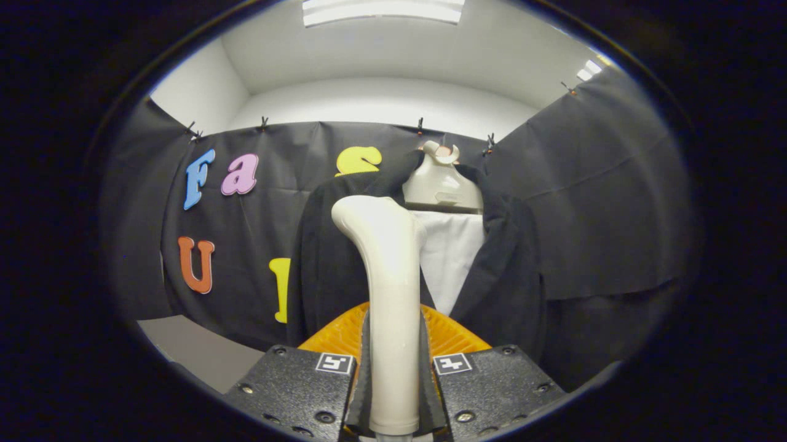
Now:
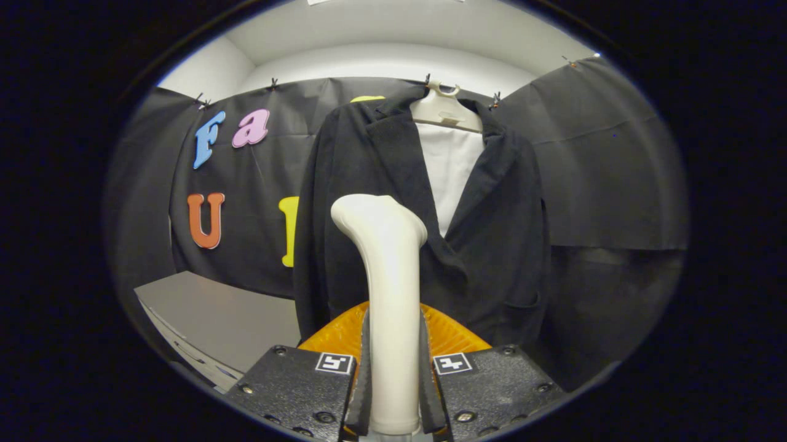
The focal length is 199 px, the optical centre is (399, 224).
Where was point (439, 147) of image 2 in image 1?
[436, 241]
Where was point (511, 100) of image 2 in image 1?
[506, 144]
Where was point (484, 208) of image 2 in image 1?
[481, 306]
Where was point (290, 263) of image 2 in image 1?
[283, 319]
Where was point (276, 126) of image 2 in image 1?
[265, 176]
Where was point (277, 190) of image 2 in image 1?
[267, 248]
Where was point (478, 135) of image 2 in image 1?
[478, 218]
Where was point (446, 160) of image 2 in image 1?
[443, 258]
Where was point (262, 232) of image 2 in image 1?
[253, 288]
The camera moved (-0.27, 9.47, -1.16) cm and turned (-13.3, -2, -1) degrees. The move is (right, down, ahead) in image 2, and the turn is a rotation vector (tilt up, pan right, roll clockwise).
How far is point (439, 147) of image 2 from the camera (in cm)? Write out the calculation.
In image 1: (436, 241)
Lens distortion: too large to triangulate
Depth ≈ 25.5 cm
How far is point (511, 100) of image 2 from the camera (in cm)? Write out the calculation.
In image 1: (506, 144)
Lens distortion: too large to triangulate
Depth ≈ 61.7 cm
